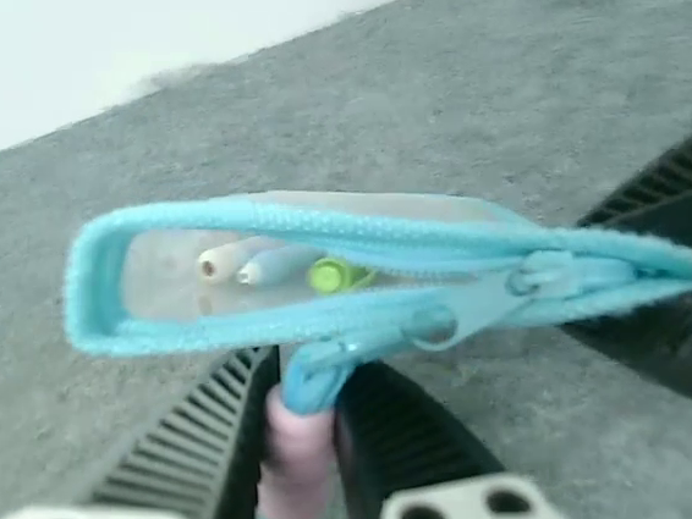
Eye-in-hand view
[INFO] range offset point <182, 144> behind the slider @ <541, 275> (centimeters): 24.1
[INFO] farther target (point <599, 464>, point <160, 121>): point <160, 121>
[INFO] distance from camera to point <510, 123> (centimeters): 29.4
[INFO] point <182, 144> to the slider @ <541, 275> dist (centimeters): 28.8
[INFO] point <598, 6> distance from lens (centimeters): 33.2
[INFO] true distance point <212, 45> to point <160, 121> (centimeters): 6.8
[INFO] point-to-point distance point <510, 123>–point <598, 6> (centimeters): 11.0
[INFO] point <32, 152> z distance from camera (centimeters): 37.0
